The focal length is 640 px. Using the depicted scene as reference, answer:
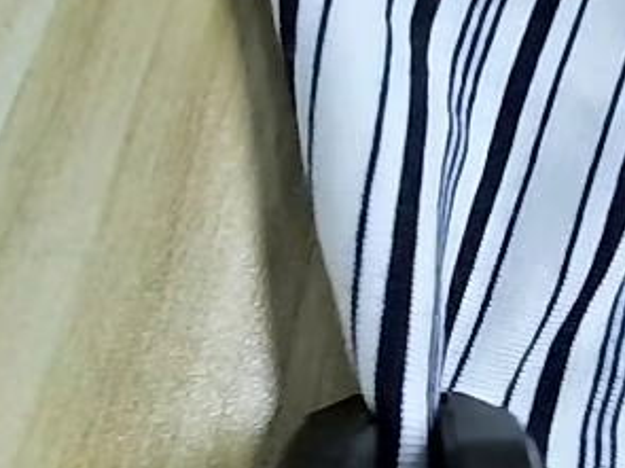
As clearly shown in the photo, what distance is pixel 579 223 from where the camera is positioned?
0.351 ft

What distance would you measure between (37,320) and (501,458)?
63 mm

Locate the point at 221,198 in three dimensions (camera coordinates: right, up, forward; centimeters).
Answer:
(-1.3, 0.5, 10.0)

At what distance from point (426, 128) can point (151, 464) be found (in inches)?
2.49

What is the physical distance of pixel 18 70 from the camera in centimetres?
10.0

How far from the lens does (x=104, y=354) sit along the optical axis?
0.300 ft

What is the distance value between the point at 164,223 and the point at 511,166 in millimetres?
55

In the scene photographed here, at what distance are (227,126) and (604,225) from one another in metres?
0.064

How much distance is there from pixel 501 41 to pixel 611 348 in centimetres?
5.5

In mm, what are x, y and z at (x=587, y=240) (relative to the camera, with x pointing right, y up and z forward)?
(47, 0, 106)

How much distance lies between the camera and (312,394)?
0.303 feet

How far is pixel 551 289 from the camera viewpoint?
103 millimetres

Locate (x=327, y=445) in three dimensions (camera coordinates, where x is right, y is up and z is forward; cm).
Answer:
(0.2, -2.7, 8.2)

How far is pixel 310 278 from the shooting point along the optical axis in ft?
0.320

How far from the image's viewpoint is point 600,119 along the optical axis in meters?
0.113

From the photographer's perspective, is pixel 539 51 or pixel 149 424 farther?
pixel 539 51

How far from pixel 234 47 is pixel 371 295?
0.043 meters

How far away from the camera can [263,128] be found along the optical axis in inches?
4.08

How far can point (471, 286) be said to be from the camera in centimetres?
10.1

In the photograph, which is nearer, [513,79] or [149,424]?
[149,424]
